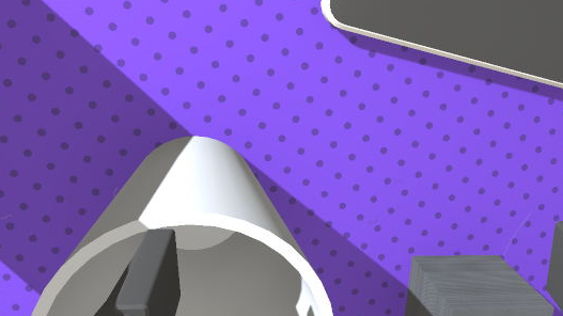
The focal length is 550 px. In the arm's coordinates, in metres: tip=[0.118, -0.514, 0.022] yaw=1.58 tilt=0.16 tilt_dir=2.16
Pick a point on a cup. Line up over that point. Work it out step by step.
Cup: pixel (215, 263)
Where the gripper would land: (286, 122)
Offset right in the picture ≈ -0.031 m
Offset up in the picture ≈ -0.051 m
Picture right, in the arm's axes = (cos(yaw), sin(yaw)) = (cos(1.58), sin(1.58)) = (-0.009, 1.000)
Picture up, in the arm's axes = (-sin(yaw), cos(yaw)) = (-1.000, -0.009)
Move = offset right * picture right + offset up * picture up = -0.031 * (-0.009, 1.000) + (-0.051) * (-1.000, -0.009) = (0.051, -0.031) m
Goal = tip + move = (0.118, -0.514) + (0.051, -0.031) = (0.169, -0.545) m
Length of the move = sqrt(0.051^2 + (-0.031)^2) = 0.060 m
Lined up to begin with (within 0.02 m)? 0.060 >= 0.02, so no
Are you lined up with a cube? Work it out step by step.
Cube: pixel (473, 309)
Where the gripper would land: (286, 122)
Offset right in the picture ≈ 0.063 m
Offset up in the picture ≈ -0.065 m
Picture right, in the arm's axes = (cos(yaw), sin(yaw)) = (cos(1.58), sin(1.58)) = (-0.009, 1.000)
Picture up, in the arm's axes = (-sin(yaw), cos(yaw)) = (-1.000, -0.009)
Move = offset right * picture right + offset up * picture up = 0.063 * (-0.009, 1.000) + (-0.065) * (-1.000, -0.009) = (0.064, 0.064) m
Goal = tip + move = (0.118, -0.514) + (0.064, 0.064) = (0.182, -0.450) m
Length of the move = sqrt(0.064^2 + 0.064^2) = 0.091 m
Lined up (within 0.02 m)? 0.091 >= 0.02, so no
